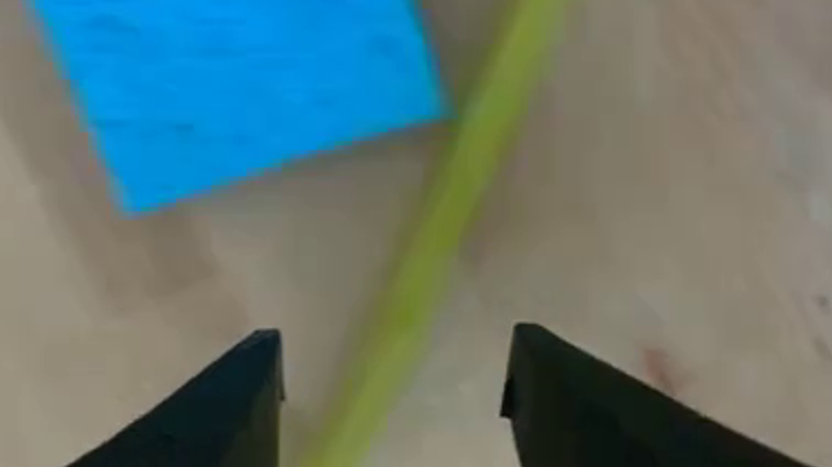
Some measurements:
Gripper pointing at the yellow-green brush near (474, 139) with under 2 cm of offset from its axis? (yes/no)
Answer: no
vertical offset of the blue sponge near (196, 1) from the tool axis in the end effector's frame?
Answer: up 5.1 cm
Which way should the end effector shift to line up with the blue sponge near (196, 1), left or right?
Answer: left
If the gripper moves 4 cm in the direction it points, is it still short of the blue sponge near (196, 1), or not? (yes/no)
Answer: no
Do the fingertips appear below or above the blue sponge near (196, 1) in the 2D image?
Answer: below
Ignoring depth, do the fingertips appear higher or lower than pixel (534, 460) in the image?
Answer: higher
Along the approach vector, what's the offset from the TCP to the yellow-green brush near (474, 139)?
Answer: 3.1 cm
